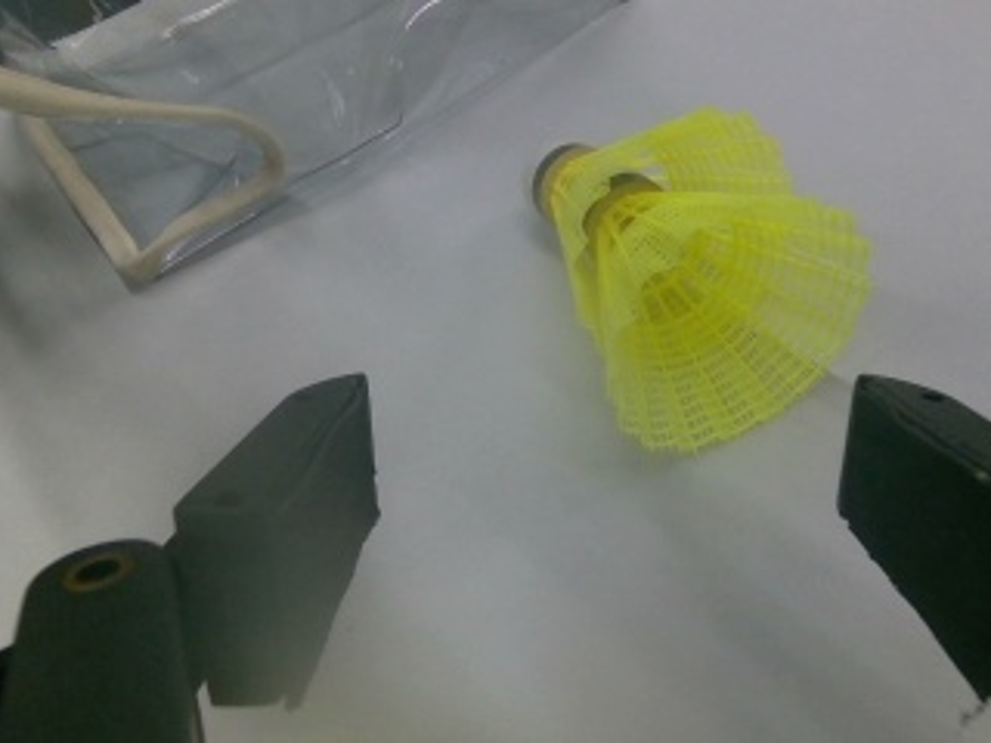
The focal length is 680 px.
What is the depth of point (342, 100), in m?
0.283
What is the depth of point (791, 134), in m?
0.229
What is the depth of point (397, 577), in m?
0.161
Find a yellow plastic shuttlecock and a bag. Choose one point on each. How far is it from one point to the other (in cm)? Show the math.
Yellow plastic shuttlecock: pixel (713, 264), depth ~ 18.0 cm
Bag: pixel (159, 106), depth ~ 19.8 cm
Gap in the image plane ~ 16.7 cm
Depth gap = 19.8 - 18.0 = 1.8 cm
Total distance = sqrt(gap in the image plane**2 + depth gap**2) = sqrt(16.7**2 + 1.8**2) = 16.8 cm
